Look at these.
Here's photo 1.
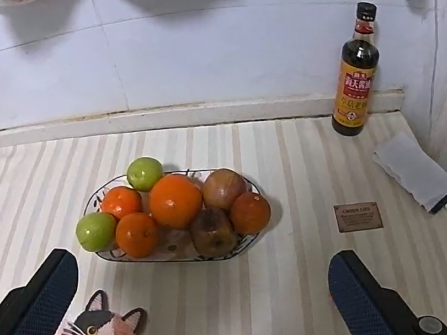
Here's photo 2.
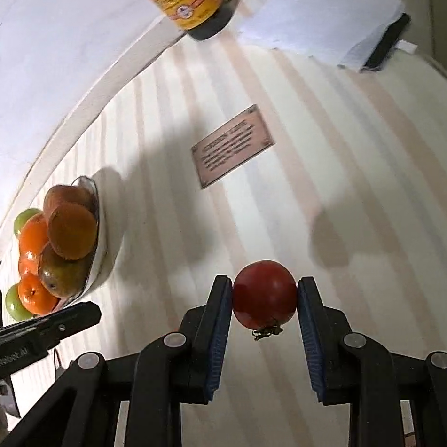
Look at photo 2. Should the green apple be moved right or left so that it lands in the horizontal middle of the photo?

right

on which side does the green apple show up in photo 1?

left

